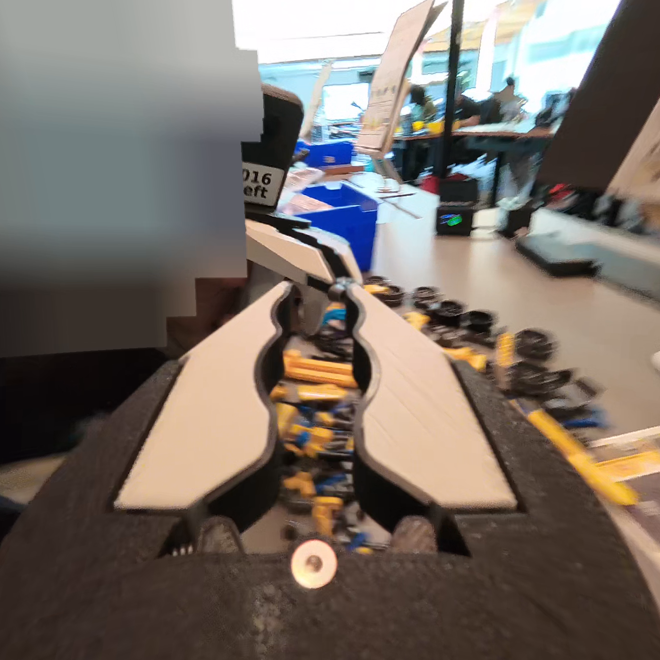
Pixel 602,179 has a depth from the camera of thirteen inches.
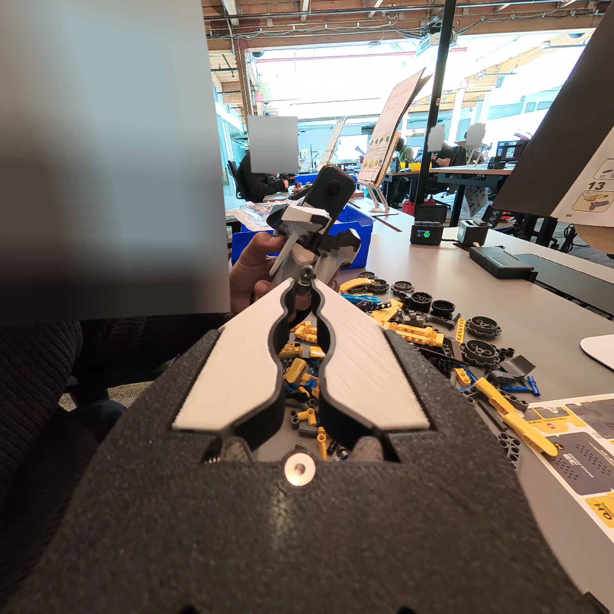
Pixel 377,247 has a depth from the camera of twenty-seven inches.
